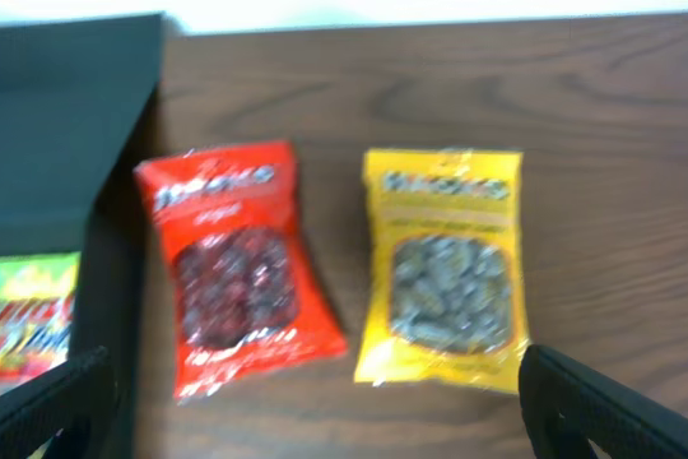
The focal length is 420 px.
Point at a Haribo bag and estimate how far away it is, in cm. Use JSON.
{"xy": [256, 325], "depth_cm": 26.4}
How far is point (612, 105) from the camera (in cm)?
34.9
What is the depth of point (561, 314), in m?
0.289
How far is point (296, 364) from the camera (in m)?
0.281
